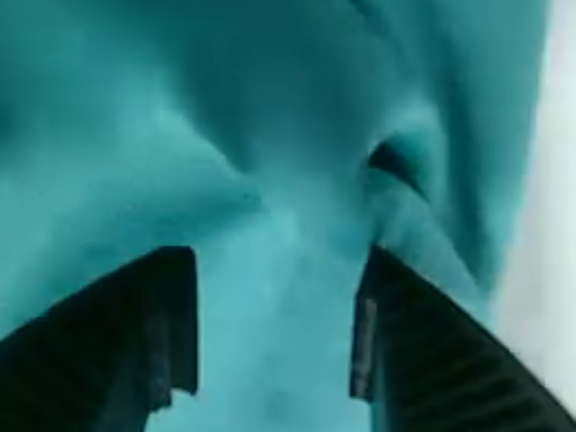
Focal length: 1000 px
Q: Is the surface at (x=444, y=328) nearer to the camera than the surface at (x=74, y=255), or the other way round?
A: the surface at (x=444, y=328)
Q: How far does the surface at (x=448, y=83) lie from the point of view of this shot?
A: ~14cm
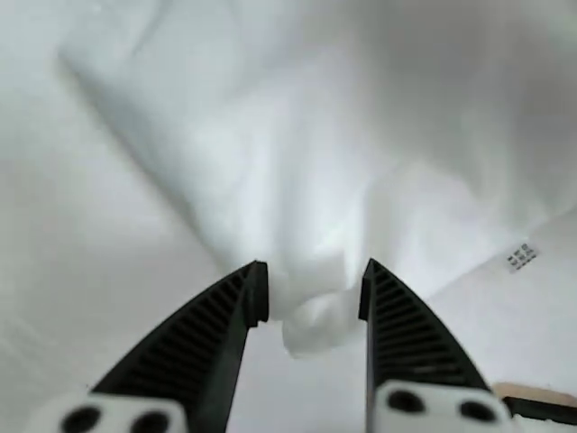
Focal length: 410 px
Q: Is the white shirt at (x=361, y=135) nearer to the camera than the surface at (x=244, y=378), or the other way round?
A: the white shirt at (x=361, y=135)
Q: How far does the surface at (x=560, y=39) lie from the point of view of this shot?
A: ~14cm
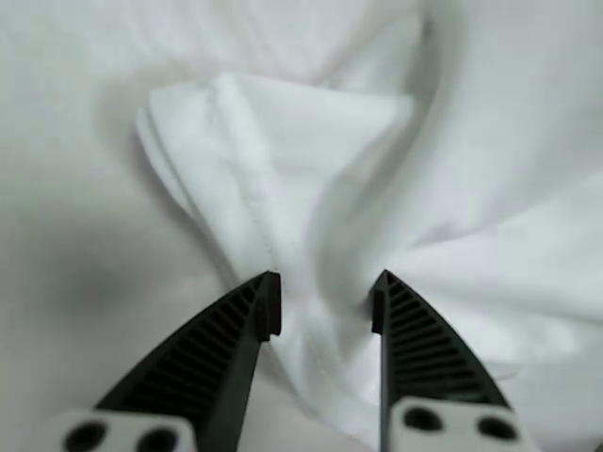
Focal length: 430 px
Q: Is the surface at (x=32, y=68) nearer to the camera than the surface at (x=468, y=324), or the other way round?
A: the surface at (x=32, y=68)
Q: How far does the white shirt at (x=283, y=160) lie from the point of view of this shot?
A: ~12cm
